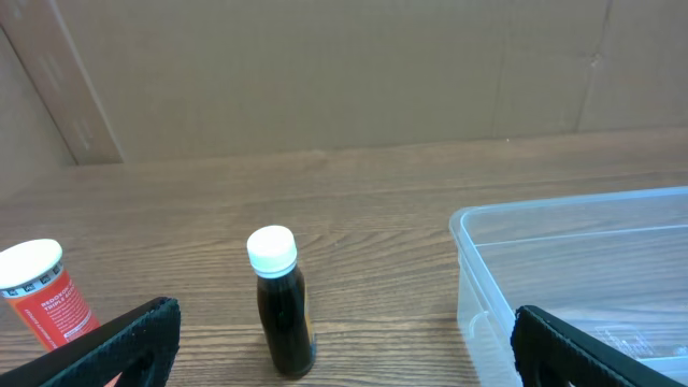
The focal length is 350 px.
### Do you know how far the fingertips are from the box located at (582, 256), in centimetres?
26.7 cm

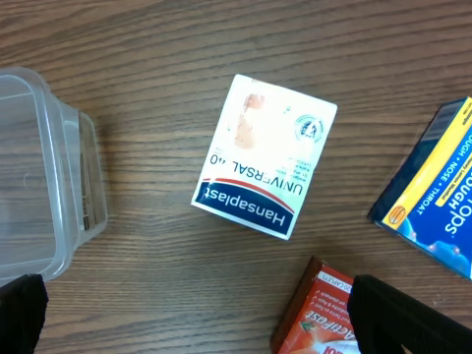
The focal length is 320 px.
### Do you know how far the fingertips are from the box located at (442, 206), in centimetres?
23.0 cm

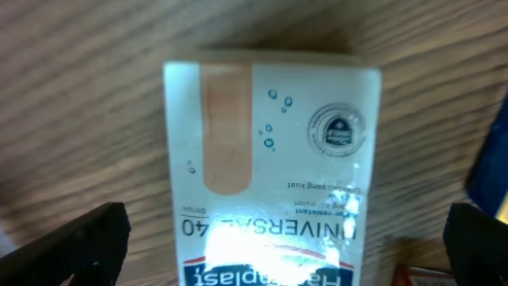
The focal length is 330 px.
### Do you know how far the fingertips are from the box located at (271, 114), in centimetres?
4.2 cm

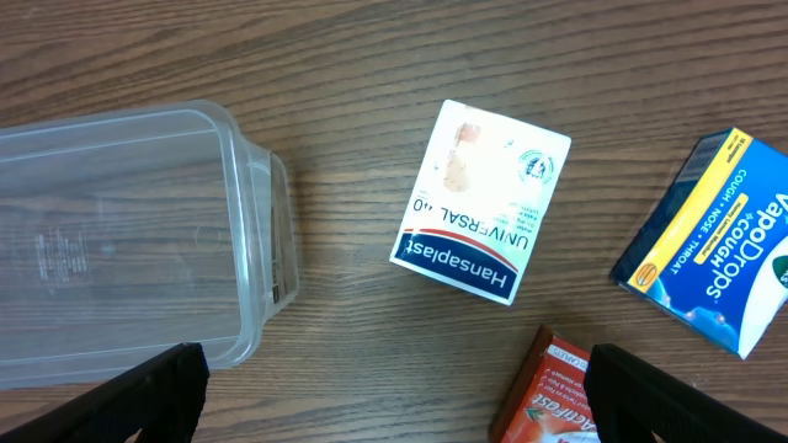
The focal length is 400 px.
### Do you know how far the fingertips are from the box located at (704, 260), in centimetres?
23.3 cm

